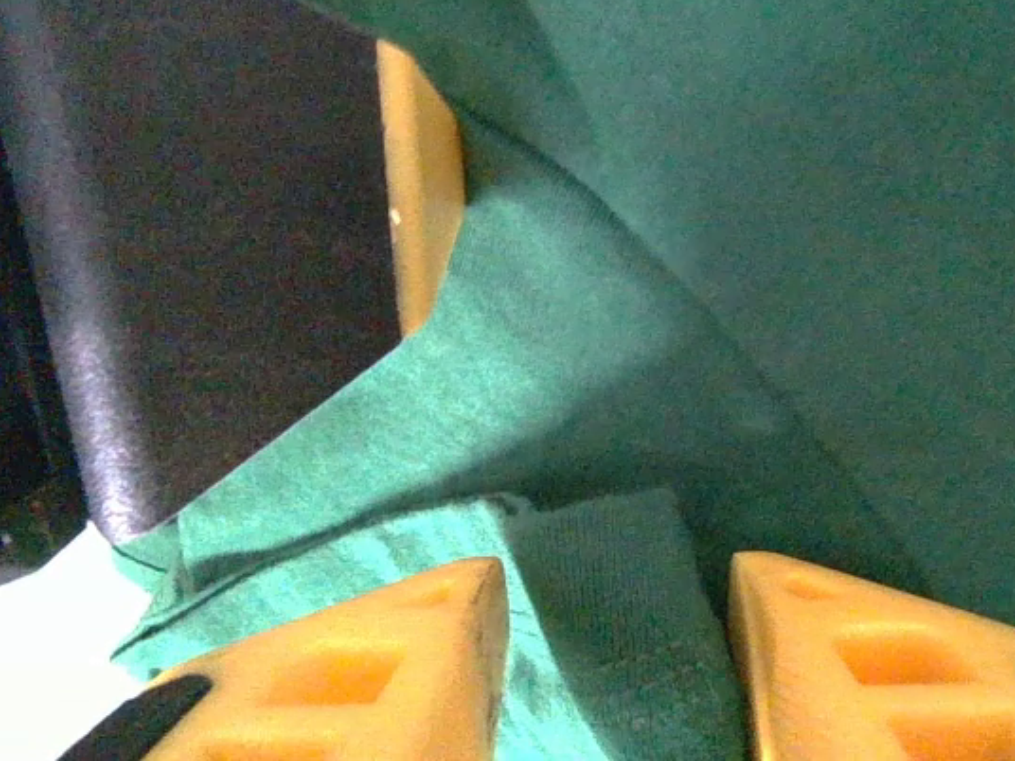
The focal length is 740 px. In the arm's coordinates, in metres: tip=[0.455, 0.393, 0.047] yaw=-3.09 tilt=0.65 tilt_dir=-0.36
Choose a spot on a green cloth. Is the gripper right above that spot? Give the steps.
Green cloth: at (834, 248)
Where the gripper would land: (619, 587)
Gap right in the picture ≈ 0.021 m
Gap up in the picture ≈ 0.043 m
Picture right, in the arm's axes = (cos(yaw), sin(yaw)) = (cos(-3.09), sin(-3.09)) = (-0.999, -0.052)
Picture up, in the arm's axes = (-sin(yaw), cos(yaw)) = (0.052, -0.999)
Move = gap right × picture right + gap up × picture up = 0.021 × (-0.999, -0.052) + 0.043 × (0.052, -0.999) = (-0.019, -0.044) m
New position = tip + move = (0.455, 0.393) + (-0.019, -0.044) = (0.436, 0.349) m
Length of the move = √((-0.019)² + (-0.044)²) = 0.048 m
Lined up (within 0.02 m)? 0.048 ≥ 0.02, so no
